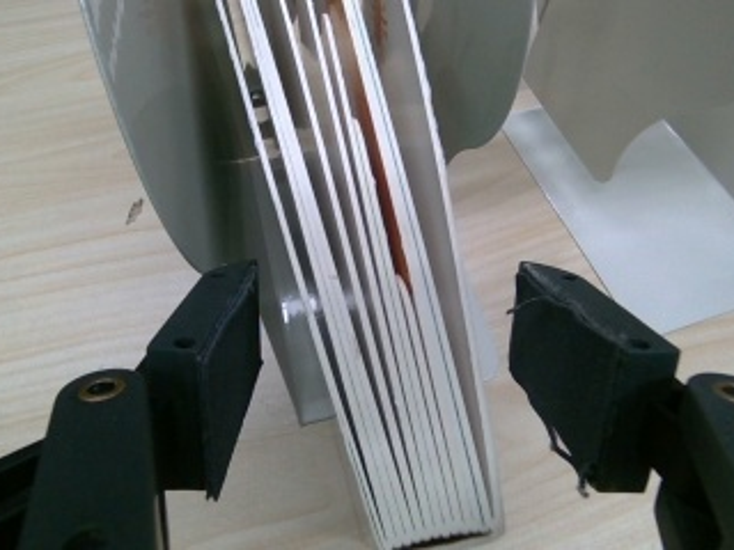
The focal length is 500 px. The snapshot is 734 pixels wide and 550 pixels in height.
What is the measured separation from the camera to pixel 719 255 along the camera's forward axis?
234 millimetres

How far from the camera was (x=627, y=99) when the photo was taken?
199mm

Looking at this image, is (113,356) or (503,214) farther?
(503,214)

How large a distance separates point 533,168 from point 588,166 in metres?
0.03

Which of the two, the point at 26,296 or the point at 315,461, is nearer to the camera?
the point at 315,461

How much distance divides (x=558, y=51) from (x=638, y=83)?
51mm

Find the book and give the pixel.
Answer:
(365,285)

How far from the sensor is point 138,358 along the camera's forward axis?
0.666ft

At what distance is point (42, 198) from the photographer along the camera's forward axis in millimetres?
241

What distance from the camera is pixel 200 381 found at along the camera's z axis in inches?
2.72

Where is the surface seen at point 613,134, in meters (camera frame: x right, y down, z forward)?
(0.103, -0.059, 0.212)

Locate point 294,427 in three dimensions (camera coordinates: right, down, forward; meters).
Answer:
(-0.028, 0.059, 0.192)

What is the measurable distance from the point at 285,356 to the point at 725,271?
7.88 inches

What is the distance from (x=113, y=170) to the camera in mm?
250

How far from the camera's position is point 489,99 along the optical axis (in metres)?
0.13

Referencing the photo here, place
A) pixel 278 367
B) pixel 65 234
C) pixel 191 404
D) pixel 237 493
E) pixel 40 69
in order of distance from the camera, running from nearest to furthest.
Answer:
1. pixel 191 404
2. pixel 237 493
3. pixel 278 367
4. pixel 65 234
5. pixel 40 69

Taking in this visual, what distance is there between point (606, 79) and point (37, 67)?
1.010ft

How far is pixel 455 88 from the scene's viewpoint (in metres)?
0.15
